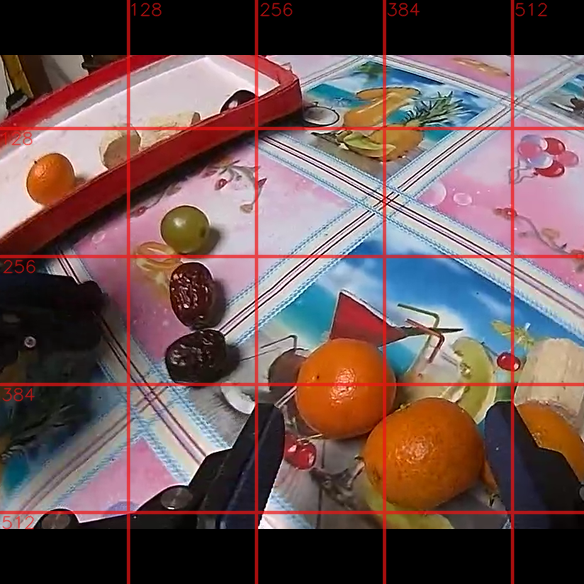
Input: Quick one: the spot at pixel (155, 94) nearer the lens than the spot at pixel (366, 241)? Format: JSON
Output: {"estimate": false}
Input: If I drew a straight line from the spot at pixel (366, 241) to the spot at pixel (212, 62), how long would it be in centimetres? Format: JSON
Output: {"estimate_cm": 29.4}
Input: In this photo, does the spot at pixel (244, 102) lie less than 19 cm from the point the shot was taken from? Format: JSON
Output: {"estimate": false}
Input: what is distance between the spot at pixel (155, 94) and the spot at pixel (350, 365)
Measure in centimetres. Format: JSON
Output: {"estimate_cm": 32.9}
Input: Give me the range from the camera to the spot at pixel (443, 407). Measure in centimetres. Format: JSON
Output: {"estimate_cm": 12.0}
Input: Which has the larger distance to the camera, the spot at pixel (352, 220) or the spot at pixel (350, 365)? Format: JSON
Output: {"estimate": "spot at pixel (352, 220)"}
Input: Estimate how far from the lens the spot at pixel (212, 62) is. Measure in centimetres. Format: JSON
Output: {"estimate_cm": 38.5}
